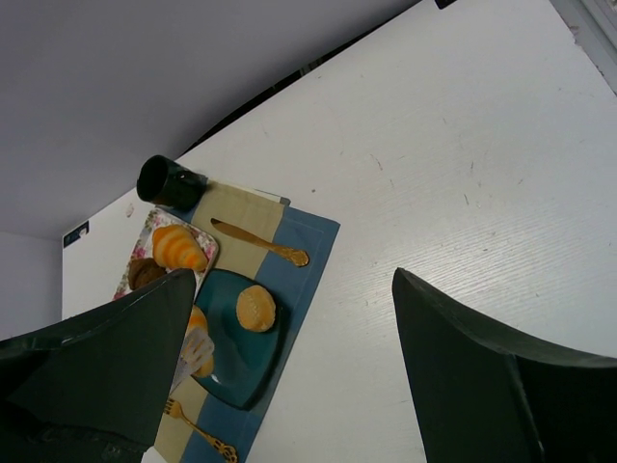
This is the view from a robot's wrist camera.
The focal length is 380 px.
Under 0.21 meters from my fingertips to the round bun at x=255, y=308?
nope

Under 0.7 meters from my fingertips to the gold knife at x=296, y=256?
yep

